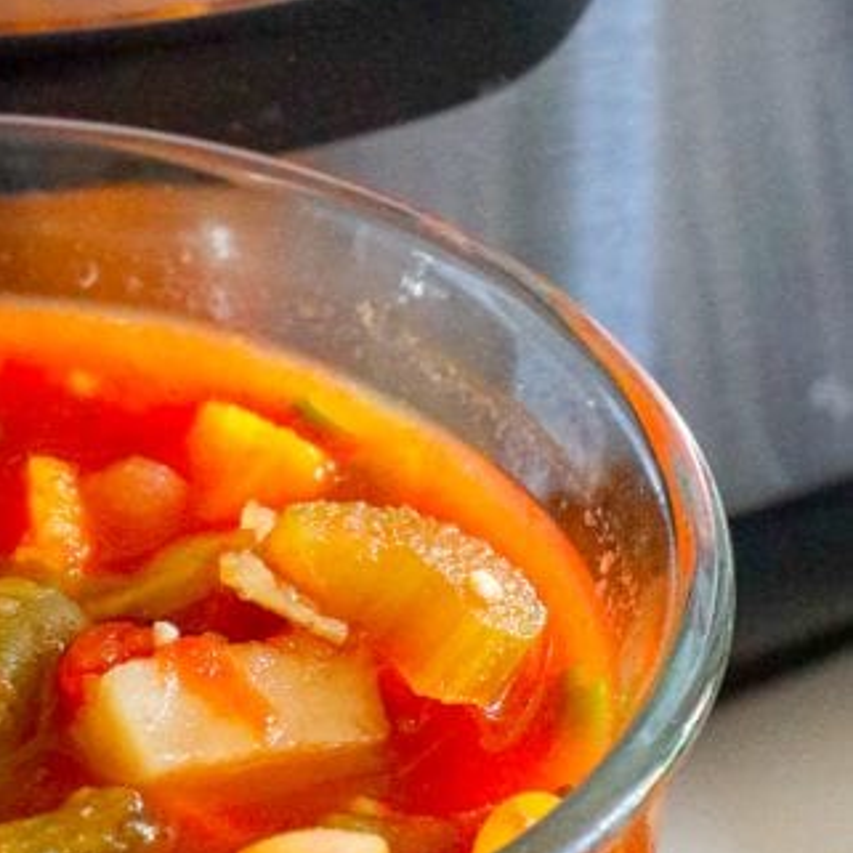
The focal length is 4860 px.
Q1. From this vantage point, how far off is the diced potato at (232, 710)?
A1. ~355 millimeters

